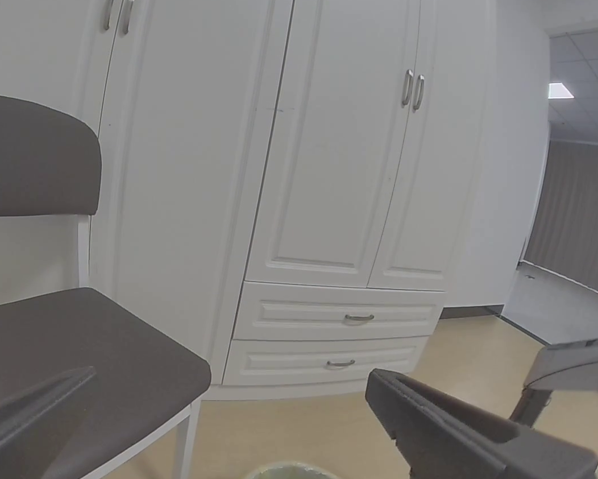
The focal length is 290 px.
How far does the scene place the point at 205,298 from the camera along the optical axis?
0.742 m

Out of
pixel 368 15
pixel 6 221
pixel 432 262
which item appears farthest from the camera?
pixel 432 262

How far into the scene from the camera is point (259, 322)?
0.822m

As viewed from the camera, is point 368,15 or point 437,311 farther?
point 437,311

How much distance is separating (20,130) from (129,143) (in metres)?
0.251

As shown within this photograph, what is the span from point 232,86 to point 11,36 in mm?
551

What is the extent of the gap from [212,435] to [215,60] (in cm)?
99.1

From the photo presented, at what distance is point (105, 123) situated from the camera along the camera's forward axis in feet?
1.736

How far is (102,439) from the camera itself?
0.762ft

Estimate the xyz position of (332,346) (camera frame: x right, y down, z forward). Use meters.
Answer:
(0.119, 0.348, 0.958)

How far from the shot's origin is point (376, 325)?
3.271 feet

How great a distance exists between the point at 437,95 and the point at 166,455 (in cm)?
128.5

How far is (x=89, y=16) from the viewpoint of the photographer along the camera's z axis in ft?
1.446

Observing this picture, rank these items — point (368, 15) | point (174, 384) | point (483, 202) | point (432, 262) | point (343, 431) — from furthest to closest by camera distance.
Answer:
point (483, 202) → point (432, 262) → point (343, 431) → point (368, 15) → point (174, 384)

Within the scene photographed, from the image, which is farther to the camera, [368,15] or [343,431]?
[343,431]

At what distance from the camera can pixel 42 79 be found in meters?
0.438

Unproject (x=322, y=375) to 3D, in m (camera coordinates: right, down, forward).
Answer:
(0.095, 0.466, 0.988)

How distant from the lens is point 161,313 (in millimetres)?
707

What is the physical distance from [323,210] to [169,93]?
48.7 cm

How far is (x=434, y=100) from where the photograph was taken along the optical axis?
849 millimetres

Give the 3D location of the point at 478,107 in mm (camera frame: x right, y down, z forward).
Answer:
(644, -443, 930)

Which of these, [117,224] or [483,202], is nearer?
[117,224]

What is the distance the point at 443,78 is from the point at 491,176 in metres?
1.341
